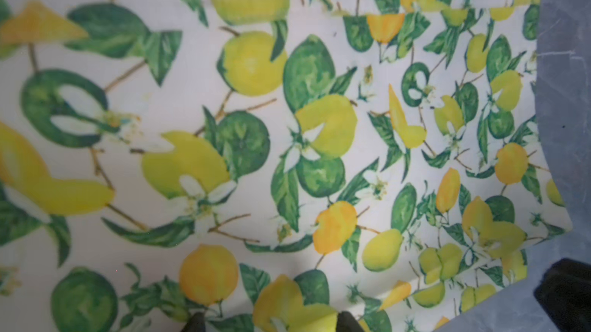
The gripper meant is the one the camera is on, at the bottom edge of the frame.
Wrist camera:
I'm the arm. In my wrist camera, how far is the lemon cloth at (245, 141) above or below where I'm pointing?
61mm up
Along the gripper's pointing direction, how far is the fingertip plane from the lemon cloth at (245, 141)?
approximately 20mm
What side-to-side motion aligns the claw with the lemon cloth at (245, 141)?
8mm left
